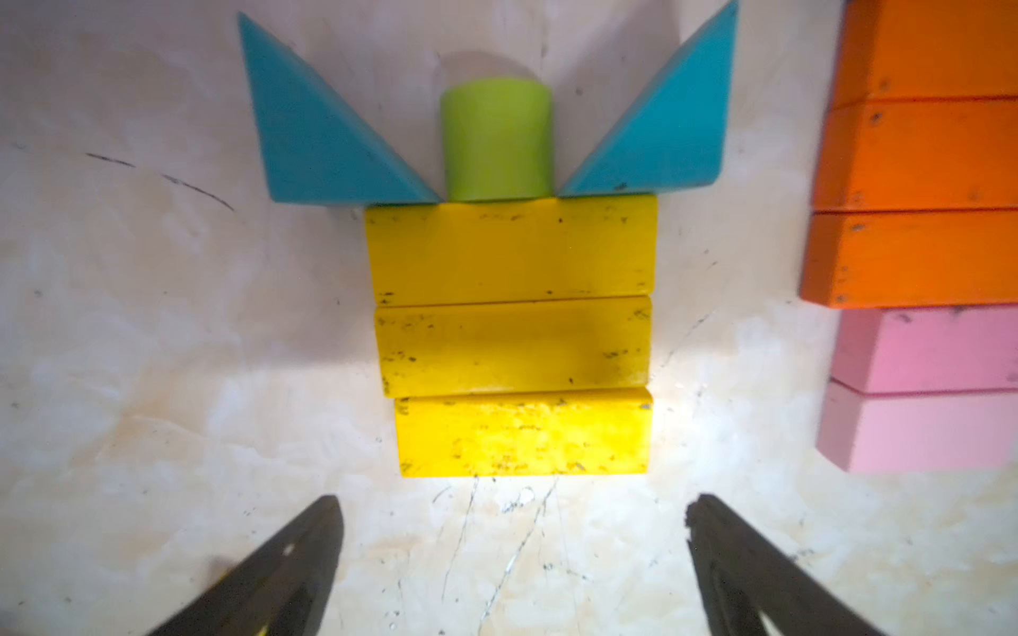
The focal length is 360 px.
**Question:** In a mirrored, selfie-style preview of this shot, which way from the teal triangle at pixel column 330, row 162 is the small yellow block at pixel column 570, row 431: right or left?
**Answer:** Left.

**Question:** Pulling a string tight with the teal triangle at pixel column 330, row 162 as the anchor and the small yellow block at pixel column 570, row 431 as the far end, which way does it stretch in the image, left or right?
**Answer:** Right.

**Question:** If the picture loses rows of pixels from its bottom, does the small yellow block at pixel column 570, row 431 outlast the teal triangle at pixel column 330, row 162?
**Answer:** No.

